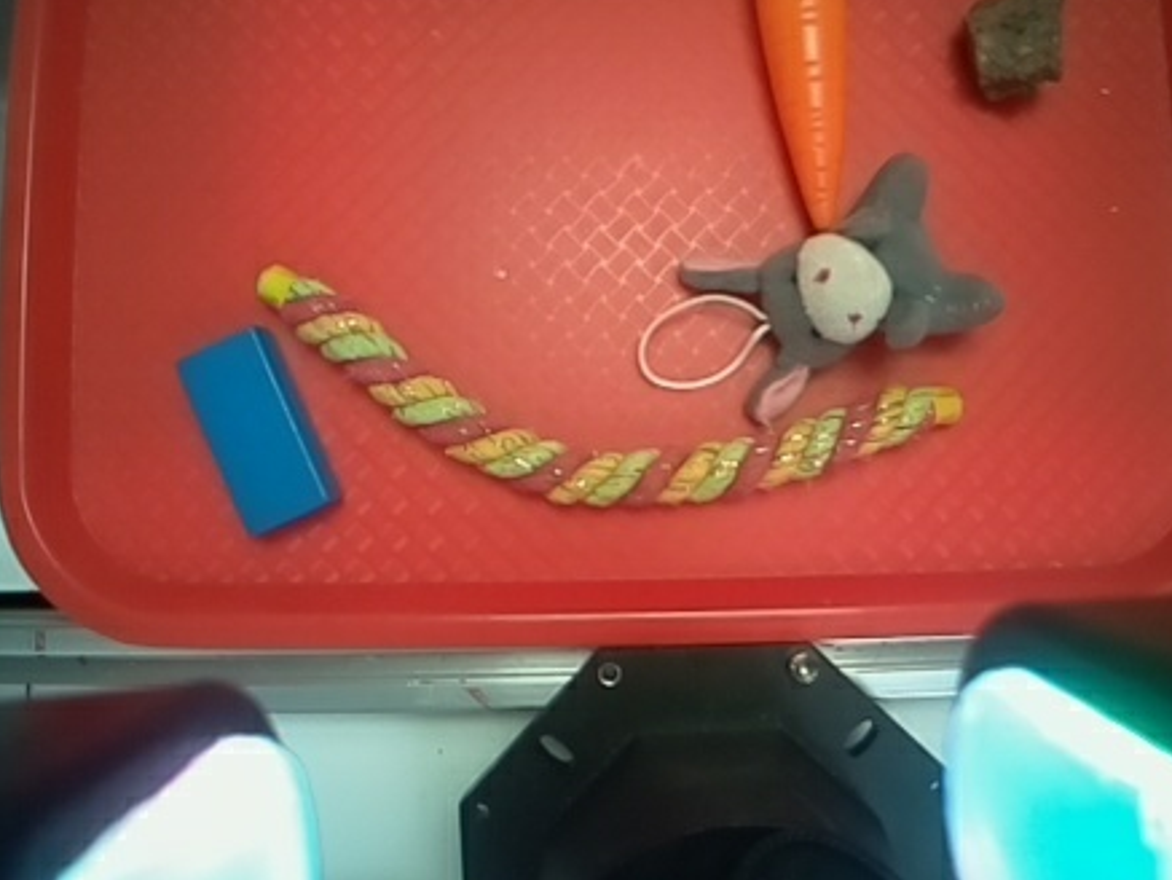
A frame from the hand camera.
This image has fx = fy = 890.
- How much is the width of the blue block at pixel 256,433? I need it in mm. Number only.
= 32
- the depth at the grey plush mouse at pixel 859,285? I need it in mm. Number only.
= 254
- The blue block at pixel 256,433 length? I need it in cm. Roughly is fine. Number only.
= 6
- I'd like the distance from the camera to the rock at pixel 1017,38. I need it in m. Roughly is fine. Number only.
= 0.27
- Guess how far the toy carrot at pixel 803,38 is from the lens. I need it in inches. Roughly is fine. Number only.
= 11
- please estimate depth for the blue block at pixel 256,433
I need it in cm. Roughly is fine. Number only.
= 28
